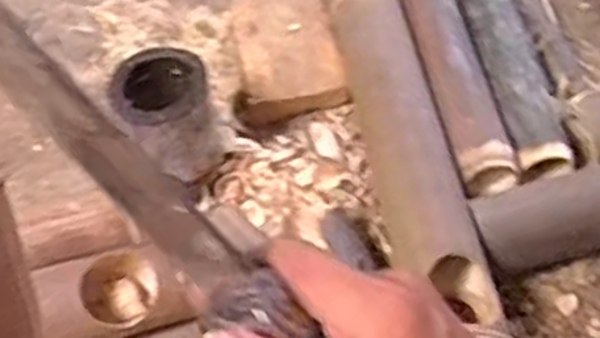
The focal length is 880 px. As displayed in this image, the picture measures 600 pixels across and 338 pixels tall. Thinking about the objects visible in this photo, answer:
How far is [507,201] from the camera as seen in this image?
2.907 ft

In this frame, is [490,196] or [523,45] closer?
[490,196]

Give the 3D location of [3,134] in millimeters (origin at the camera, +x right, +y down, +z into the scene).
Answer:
(-332, -39, 1022)

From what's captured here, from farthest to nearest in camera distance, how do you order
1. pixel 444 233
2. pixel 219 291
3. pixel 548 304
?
pixel 548 304 → pixel 444 233 → pixel 219 291

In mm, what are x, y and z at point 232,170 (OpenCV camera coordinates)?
(-71, 1, 937)

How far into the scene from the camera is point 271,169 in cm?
93.8

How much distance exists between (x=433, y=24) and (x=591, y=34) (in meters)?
0.234

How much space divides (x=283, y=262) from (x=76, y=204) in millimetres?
562

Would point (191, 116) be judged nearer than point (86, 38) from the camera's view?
Yes

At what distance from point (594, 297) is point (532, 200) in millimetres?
112

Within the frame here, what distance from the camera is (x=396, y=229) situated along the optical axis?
2.675 feet

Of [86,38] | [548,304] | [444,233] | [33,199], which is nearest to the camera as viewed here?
[444,233]

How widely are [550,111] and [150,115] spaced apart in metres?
0.413

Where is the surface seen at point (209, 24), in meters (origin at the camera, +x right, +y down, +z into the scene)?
(-0.108, -0.175, 1.073)

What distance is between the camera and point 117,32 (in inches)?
42.09

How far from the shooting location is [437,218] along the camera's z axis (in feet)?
2.556

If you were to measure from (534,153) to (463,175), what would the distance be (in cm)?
8.4

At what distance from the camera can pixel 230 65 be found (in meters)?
1.024

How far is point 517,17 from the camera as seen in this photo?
1.017 m

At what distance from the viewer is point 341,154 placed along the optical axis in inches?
37.60

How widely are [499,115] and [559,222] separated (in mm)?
127

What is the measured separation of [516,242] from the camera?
89.2 centimetres

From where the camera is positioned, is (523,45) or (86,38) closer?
(523,45)
